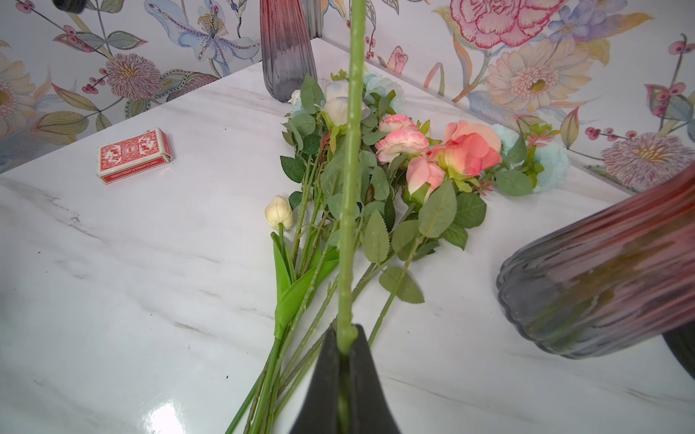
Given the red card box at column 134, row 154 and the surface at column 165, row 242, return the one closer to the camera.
the surface at column 165, row 242
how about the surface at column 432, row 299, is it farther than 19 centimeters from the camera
yep
